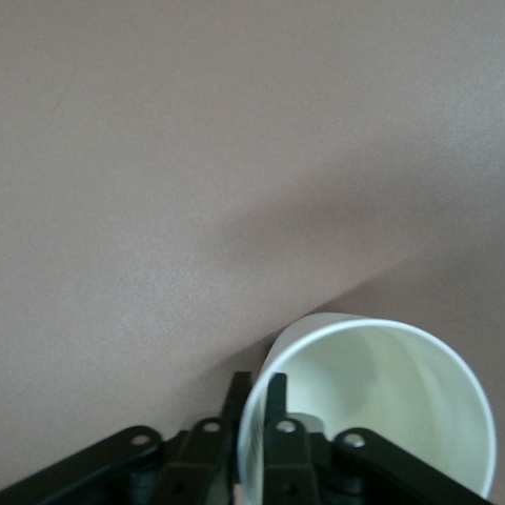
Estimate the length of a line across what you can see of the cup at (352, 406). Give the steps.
Actual size ≈ 8.1 cm
Endpoints: (244, 410), (487, 402)
Size in the image = sqrt((487 - 244)^2 + (410 - 402)^2) = 243 px
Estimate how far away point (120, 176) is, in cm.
20.0
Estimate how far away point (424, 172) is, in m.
0.199
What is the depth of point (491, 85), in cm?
19.9
